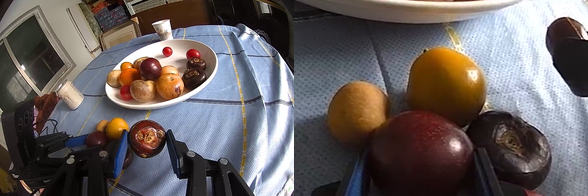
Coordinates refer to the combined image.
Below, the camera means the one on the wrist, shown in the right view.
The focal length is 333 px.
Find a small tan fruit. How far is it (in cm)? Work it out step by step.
Location: (357, 111)
Edges: (332, 135), (379, 87)
Span in pixels = √((379 - 332)² + (135 - 87)²) = 67 px
Physical span ≈ 2.8 cm
Distance = focal length × physical span / span in pixels = 333 × 2.8 / 67 = 13.9 cm
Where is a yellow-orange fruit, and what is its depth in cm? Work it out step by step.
Location: (446, 86)
Edges: (409, 71), (485, 98)
Span in pixels = √((485 - 409)² + (98 - 71)²) = 81 px
Physical span ≈ 3.6 cm
Distance = focal length × physical span / span in pixels = 333 × 3.6 / 81 = 14.8 cm
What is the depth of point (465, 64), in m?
0.144
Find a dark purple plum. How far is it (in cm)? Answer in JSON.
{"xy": [421, 156], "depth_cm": 10.8}
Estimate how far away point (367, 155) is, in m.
0.116
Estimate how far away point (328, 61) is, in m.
0.171
